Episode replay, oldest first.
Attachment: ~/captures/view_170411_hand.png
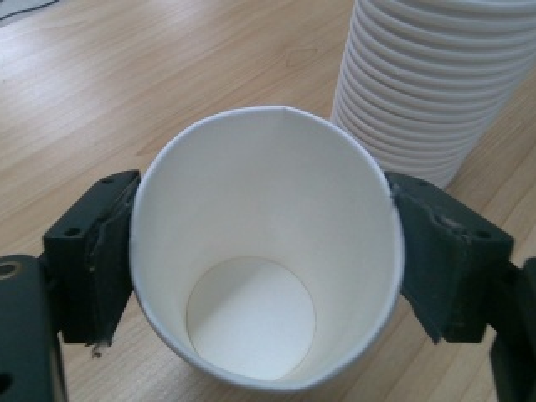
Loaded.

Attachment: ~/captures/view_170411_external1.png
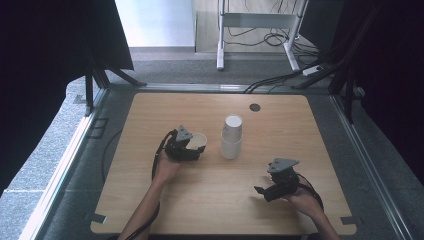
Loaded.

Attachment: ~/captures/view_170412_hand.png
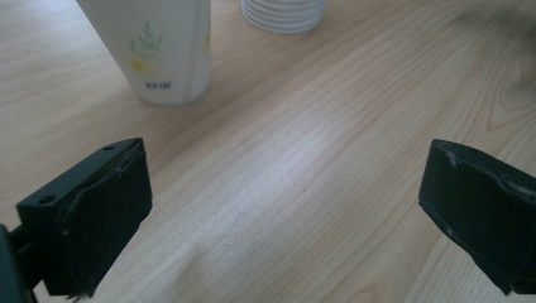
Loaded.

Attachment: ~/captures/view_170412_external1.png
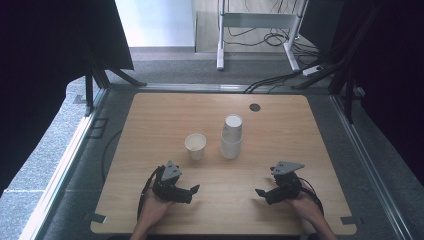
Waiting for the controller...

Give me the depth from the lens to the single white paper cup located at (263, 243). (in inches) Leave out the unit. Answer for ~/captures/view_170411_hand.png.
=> 5.9
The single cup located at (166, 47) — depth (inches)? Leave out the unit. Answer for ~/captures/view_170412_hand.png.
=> 5.3
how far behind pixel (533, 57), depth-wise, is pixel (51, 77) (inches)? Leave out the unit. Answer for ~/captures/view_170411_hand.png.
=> 4.2
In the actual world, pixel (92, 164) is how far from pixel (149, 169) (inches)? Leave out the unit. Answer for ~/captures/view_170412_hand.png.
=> 3.1
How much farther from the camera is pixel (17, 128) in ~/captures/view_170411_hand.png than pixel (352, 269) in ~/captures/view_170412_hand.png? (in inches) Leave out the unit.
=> 3.5
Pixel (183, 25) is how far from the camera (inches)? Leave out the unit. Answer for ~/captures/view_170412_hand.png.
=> 5.2
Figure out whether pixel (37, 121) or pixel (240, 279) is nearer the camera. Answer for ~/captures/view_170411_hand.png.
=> pixel (240, 279)
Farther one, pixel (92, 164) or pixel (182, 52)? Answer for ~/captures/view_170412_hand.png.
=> pixel (182, 52)
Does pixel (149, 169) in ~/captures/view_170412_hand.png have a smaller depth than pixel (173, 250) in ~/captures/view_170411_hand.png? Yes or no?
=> no
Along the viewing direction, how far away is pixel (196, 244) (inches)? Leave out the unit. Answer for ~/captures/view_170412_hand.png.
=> 5.0
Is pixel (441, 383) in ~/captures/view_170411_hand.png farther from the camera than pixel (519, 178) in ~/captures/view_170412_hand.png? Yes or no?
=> yes
